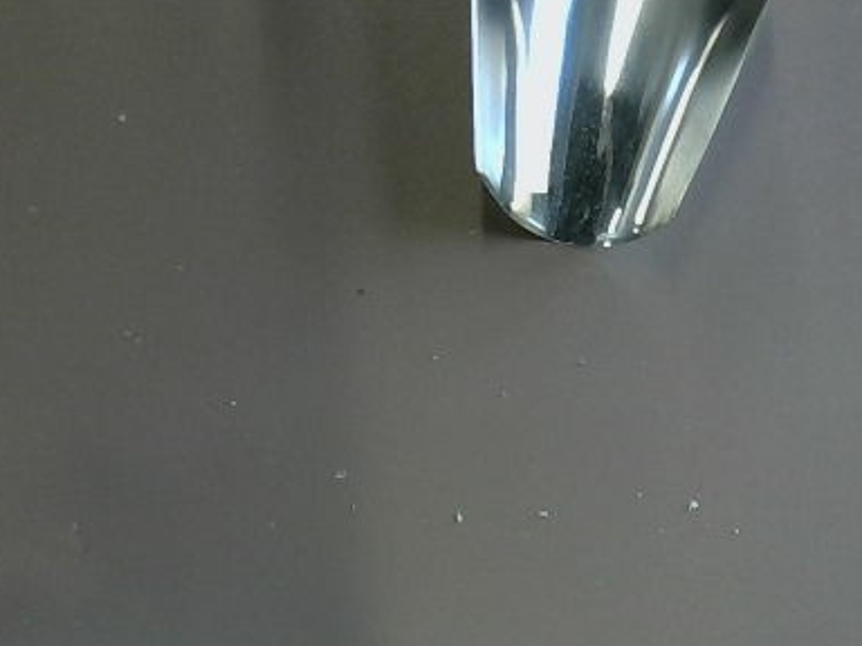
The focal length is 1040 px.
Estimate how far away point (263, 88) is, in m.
0.348
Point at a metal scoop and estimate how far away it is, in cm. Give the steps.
Position in the image: (609, 32)
Edge pixels: (474, 88), (730, 88)
Apparent size = 730 − 474 = 256 px
Actual size ≈ 8.2 cm
Depth = focal length × actual size / apparent size = 1040 × 8.2 / 256 = 33.3 cm
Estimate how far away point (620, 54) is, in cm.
33.5
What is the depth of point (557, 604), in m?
0.359
